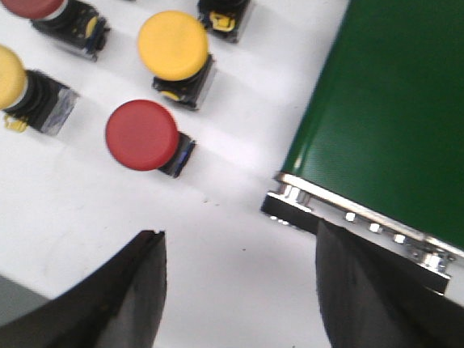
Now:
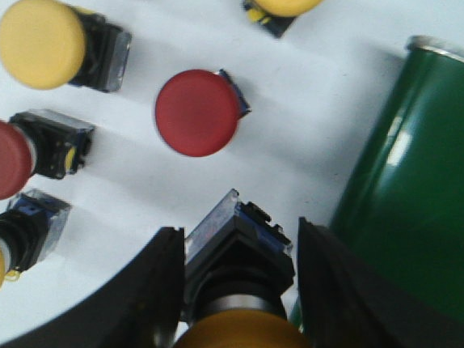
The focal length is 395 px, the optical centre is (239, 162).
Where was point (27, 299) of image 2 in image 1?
[20, 186]
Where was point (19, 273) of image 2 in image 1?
[26, 126]
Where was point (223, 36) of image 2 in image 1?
out of view
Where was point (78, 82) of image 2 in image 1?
out of view
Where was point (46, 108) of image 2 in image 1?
hidden
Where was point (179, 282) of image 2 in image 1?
on the gripper
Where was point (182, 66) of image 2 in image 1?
out of view
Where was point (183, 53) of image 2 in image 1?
out of view
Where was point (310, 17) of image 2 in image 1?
out of view
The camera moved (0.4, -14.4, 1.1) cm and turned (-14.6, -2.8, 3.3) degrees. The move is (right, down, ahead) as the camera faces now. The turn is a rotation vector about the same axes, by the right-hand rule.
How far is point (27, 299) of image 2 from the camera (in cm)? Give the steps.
Match in image 1: (20, 186)
Lens distortion: small
Without the rotation = (20, 186) rotated by (14.6, 2.8, -3.3) degrees = (41, 97)
Disparity in y = 97 - 299 = -202 px
Pixels from centre = 97 - 162 = -65 px
Depth = (focal length * move down - pixels from centre * move ahead) / disparity = (395 * (-14.4) - (-65) * 1.1) / (-202) = (-5688 - (-71.5)) / (-202) = -5616.5 / (-202) = 27.8 cm
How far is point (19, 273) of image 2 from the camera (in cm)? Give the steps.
Match in image 1: (26, 126)
Lens distortion: small
Without the rotation = (26, 126) rotated by (14.6, 2.8, -3.3) degrees = (35, 35)
Disparity in y = 35 - 273 = -238 px
Pixels from centre = 35 - 162 = -127 px
Depth = (focal length * move down - pixels from centre * move ahead) / disparity = (395 * (-14.4) - (-127) * 1.1) / (-238) = (-5688 - (-139.7)) / (-238) = -5548.3 / (-238) = 23.3 cm
